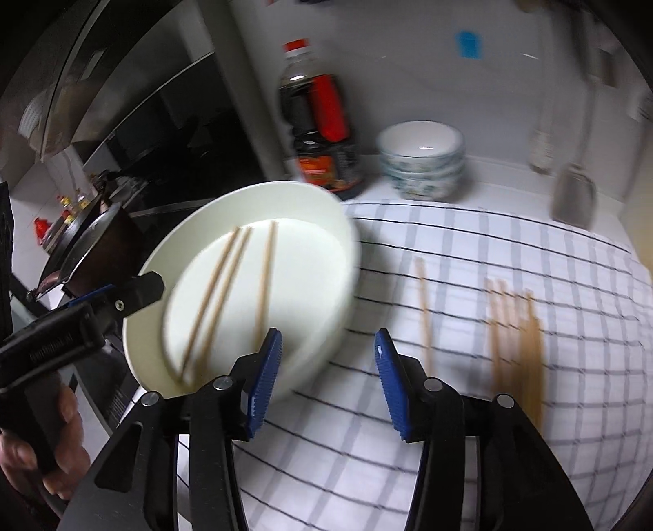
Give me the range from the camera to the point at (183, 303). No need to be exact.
roughly 0.30 m
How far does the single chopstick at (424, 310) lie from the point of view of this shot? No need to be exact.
roughly 0.24 m
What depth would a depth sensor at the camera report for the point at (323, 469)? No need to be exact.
roughly 0.17 m
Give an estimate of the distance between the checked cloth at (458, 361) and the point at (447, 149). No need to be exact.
roughly 0.25 m
